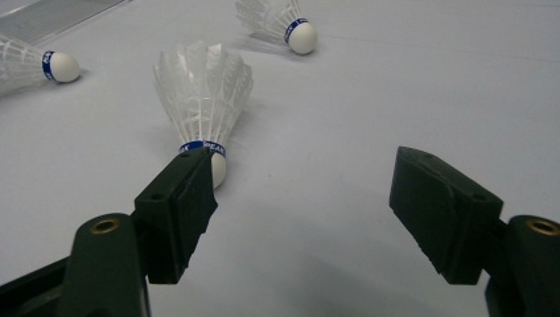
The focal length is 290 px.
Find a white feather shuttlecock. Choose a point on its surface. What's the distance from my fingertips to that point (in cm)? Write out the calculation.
Where the fingertips would meet: pixel (302, 175), depth ~ 11.2 cm
White feather shuttlecock: pixel (202, 74), depth ~ 16.2 cm
Ahead = object depth - fingertip depth = 16.2 - 11.2 = 5.0 cm
Right of the fingertips ~ -5.2 cm
Down from the fingertips ~ -5.4 cm
Distance = sqrt(ahead**2 + right**2 + down**2) = sqrt(5.0**2 + (-5.2)**2 + (-5.4)**2) = 9.0 cm
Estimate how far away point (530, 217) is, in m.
0.064
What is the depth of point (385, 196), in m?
0.150
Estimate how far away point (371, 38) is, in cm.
26.5
